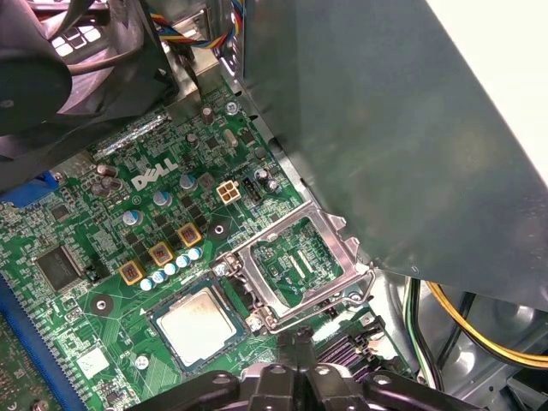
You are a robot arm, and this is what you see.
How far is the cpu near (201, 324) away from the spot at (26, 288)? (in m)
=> 0.10 m
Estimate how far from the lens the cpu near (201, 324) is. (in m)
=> 0.18 m
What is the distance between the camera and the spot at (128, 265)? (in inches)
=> 7 in
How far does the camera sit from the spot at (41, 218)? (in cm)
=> 18 cm
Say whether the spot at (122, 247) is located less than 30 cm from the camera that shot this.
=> yes
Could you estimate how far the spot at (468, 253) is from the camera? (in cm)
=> 9 cm
